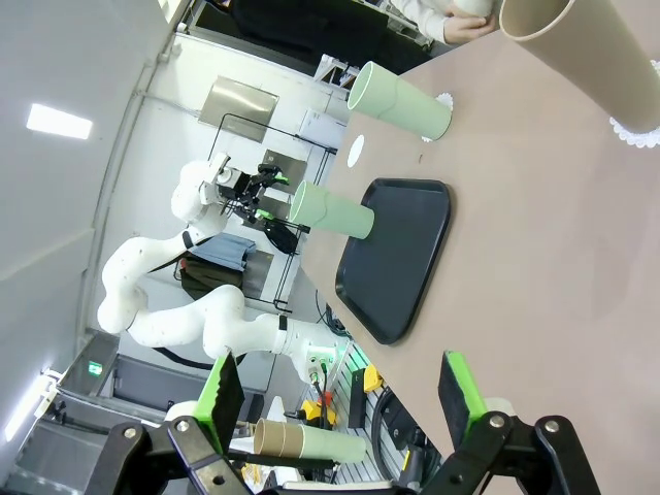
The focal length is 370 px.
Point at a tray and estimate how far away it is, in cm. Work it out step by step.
Position in the image: (397, 259)
Edges: (365, 327), (418, 179)
Apparent size = √((418 - 365)² + (327 - 179)²) = 157 px
Real size ≈ 26.4 cm
Distance = focal length × real size / apparent size = 370 × 26.4 / 157 = 62.2 cm
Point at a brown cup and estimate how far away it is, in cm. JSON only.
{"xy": [578, 57], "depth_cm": 19.4}
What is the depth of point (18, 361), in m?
2.317
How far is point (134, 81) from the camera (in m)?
3.228
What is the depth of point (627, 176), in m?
0.254
